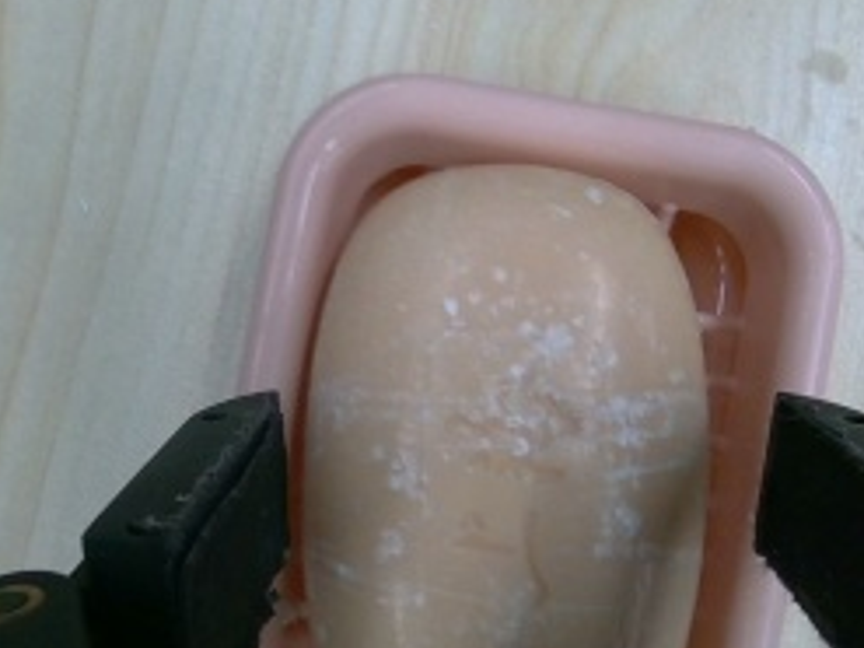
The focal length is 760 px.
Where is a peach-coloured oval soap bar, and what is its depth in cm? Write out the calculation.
Pixel: (505, 439)
Opposite edges: (304, 471), (699, 487)
Apparent span = √((699 - 304)² + (487 - 471)²) = 395 px
Real span ≈ 4.6 cm
Distance = focal length × real span / apparent span = 760 × 4.6 / 395 = 8.9 cm
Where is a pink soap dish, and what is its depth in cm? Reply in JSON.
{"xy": [732, 194], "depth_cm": 11.7}
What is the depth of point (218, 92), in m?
0.143
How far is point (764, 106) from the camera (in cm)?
14.2
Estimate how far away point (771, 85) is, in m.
0.142
